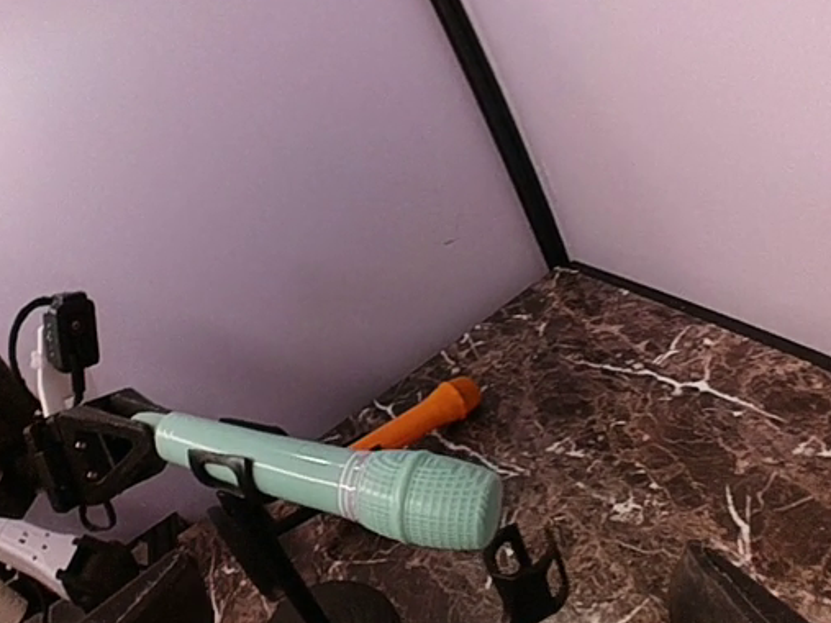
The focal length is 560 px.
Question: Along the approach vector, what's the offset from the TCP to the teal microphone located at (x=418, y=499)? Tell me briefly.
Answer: 4.5 in in the pointing direction.

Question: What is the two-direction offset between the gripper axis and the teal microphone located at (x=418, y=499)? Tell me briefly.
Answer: The gripper should go 0.4 in left and 3.6 in down.

